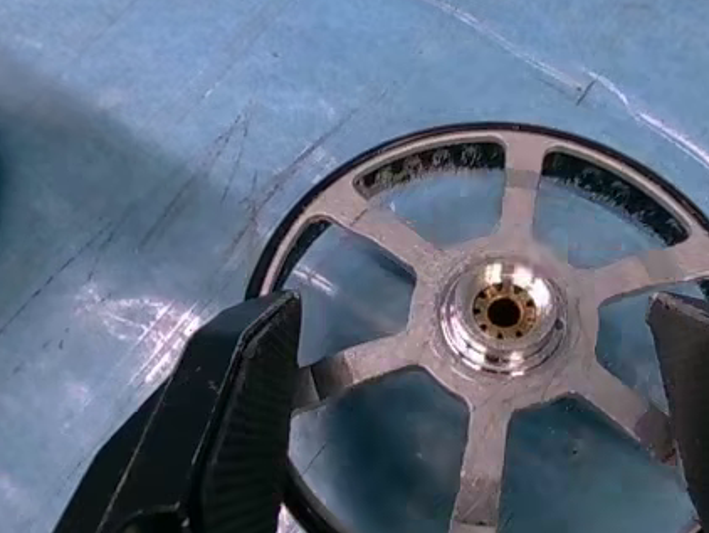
### is the spoked rotor at (499, 367) behind the spot at (262, 328) depth-wise
Yes

### What is the distance between the camera and the spot at (94, 295), in inches?
Depth: 5.8 inches.

### Where along the depth axis is the spot at (471, 522), counting from the camera, in inches?
About 4.0 inches from the camera.

### How far is the spot at (219, 365) from where the picture was taken, in inches?
Estimated at 3.0 inches.

